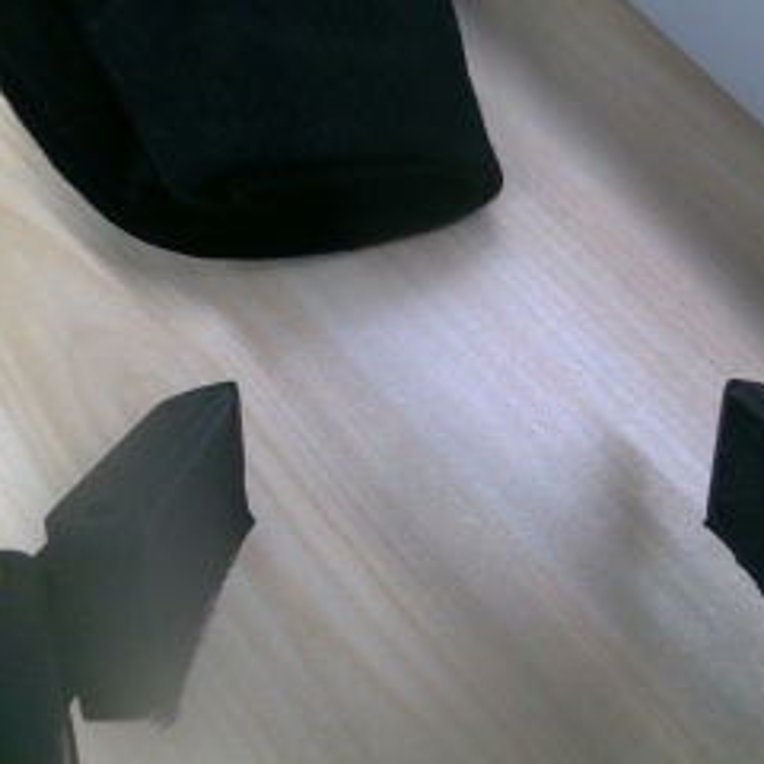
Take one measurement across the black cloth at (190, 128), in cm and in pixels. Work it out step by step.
Real size ~ 7.5 cm
Edge pixels: (30, 128), (482, 128)
Size in the image = 482 - 30 = 452 px
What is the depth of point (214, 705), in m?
0.12
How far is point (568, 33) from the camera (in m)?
0.15
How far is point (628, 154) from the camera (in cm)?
14.1
